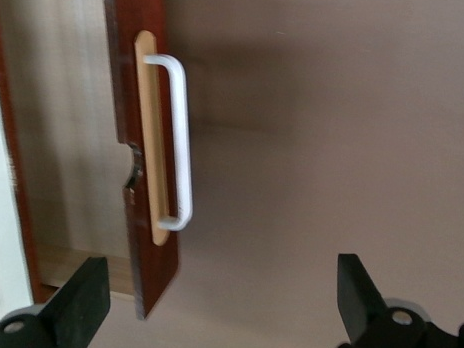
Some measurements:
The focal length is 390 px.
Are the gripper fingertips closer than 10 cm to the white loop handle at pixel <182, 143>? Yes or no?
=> no
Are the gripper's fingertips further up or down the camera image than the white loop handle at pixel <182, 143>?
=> down
